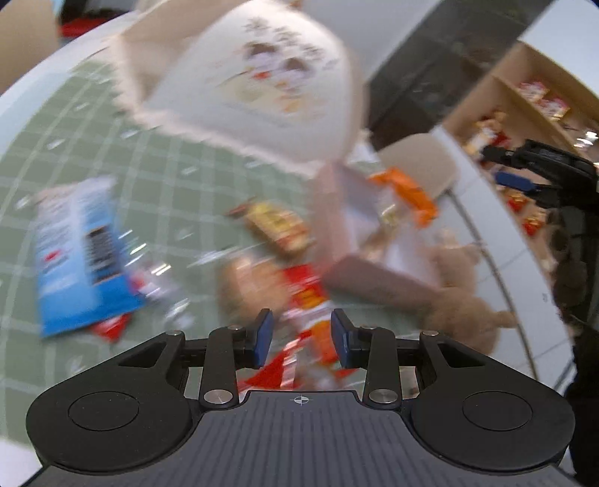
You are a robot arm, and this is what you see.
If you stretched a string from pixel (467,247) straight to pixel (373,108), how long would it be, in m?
Approx. 1.643 metres.
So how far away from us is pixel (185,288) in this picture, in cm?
Approx. 24.6 centimetres.
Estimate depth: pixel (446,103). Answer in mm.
Approx. 1291 millimetres.
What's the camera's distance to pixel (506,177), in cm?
Approx. 26.7 centimetres.
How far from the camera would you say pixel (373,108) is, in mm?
Approx. 1777 millimetres.
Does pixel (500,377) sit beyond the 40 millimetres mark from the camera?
Yes.
